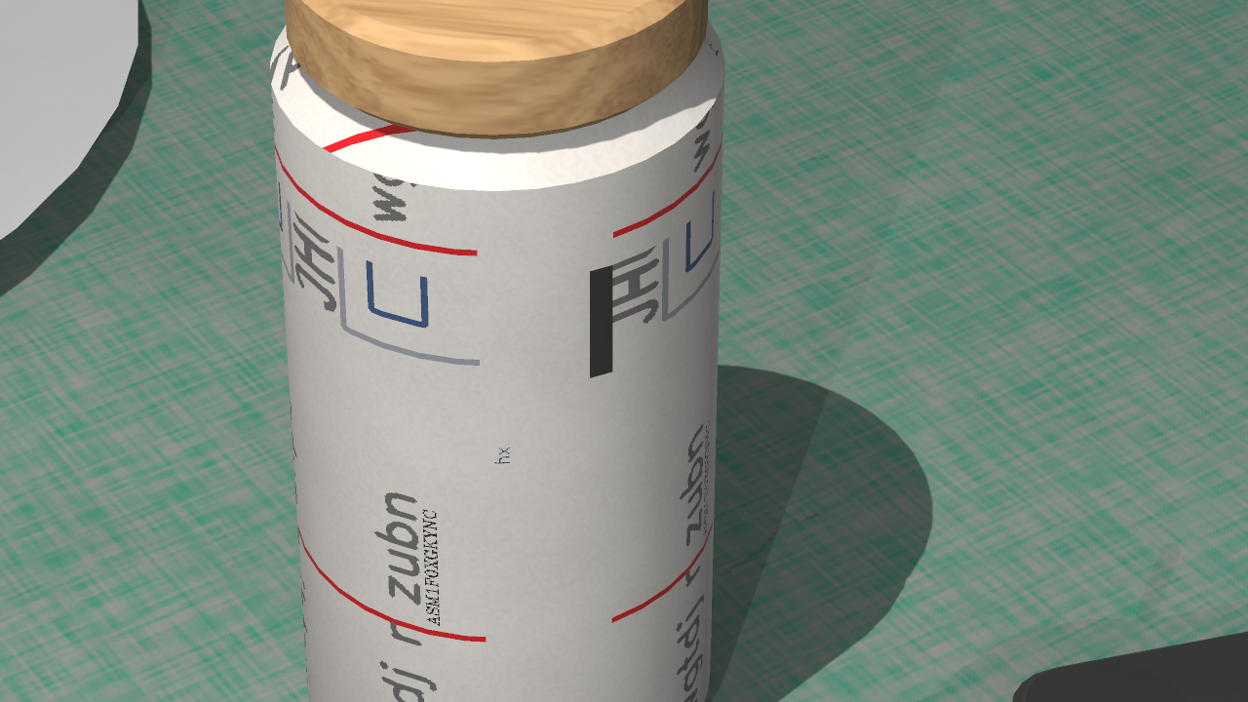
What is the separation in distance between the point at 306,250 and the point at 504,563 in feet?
0.171

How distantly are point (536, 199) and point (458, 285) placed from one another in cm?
1.7

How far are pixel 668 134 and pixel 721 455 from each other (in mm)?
140

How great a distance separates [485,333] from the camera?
1.655 ft

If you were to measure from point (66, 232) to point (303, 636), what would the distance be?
0.119m

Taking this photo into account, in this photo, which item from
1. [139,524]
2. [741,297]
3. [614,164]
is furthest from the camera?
[741,297]

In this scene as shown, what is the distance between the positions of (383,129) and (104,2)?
9.20 inches

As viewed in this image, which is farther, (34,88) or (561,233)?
(34,88)

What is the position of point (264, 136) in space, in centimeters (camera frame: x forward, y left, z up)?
(70.6, 6.6, 3.9)

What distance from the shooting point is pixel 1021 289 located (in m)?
0.669

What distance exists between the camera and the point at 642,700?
553 millimetres

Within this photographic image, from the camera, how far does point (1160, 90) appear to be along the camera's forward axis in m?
0.720

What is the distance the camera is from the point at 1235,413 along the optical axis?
0.641m

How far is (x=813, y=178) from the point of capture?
2.283ft

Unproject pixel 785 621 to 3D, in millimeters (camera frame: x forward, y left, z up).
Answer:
(598, -25, -42)

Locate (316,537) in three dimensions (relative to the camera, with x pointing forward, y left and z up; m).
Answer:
(0.545, 0.044, -0.027)

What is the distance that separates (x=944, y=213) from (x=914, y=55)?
5.2 centimetres

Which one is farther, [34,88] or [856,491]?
[34,88]

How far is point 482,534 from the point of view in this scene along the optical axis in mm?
525

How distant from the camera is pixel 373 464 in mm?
524

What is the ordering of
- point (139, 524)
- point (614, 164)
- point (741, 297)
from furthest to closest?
point (741, 297)
point (139, 524)
point (614, 164)

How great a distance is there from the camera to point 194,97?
716 millimetres
